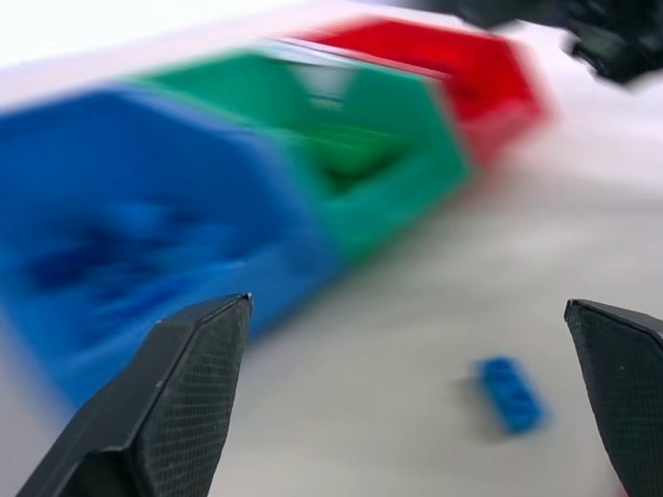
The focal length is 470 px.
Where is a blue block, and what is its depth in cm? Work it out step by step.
Location: (512, 393)
Endpoints: (486, 358), (530, 430)
Size in the image = √((530 - 486)² + (430 - 358)²) = 84 px
True size ≈ 3.5 cm
Depth = focal length · true size / size in the image = 470 · 3.5 / 84 = 19.6 cm
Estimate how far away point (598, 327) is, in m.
0.090
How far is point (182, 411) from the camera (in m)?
0.067
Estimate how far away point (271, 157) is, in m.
0.201
